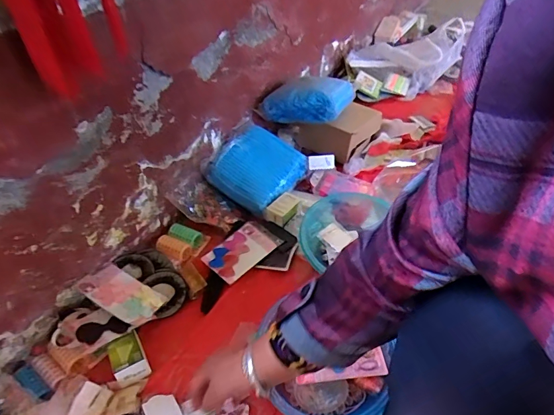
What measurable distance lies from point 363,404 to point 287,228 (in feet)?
1.365

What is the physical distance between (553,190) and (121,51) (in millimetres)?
687

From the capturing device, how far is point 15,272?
0.619m

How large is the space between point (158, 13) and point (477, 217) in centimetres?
75.8

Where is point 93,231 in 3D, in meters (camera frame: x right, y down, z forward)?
(-0.349, 0.046, 0.730)

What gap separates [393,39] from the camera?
177.1 cm

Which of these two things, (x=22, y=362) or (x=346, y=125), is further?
(x=346, y=125)

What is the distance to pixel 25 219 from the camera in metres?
0.607

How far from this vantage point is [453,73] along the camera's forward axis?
1.538 m

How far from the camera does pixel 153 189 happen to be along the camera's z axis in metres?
0.829

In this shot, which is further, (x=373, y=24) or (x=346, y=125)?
(x=373, y=24)

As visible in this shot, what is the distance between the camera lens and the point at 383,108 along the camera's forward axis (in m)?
1.363

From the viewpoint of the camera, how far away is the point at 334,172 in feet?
3.342

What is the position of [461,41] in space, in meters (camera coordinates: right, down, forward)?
(0.683, -0.614, 1.420)

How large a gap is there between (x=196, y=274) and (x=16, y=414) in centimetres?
36.9

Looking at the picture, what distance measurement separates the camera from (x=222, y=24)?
905 millimetres

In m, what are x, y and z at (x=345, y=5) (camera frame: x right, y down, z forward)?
(0.244, -0.721, 1.367)

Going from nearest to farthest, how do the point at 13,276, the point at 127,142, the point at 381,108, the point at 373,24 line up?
the point at 13,276 → the point at 127,142 → the point at 381,108 → the point at 373,24

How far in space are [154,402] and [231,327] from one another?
0.185m

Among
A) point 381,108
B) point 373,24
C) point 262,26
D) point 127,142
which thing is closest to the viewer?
point 127,142

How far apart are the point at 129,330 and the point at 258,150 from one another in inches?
21.21

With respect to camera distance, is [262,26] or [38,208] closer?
[38,208]

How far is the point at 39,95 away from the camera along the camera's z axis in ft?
1.814
